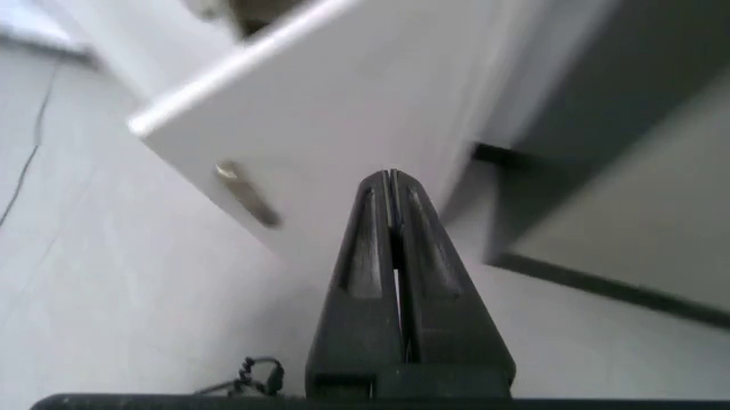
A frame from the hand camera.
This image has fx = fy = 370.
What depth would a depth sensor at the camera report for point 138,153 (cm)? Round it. 100 centimeters
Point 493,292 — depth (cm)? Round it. 85 centimeters
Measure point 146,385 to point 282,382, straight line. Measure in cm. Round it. 30 centimeters
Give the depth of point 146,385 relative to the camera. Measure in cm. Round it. 80 centimeters
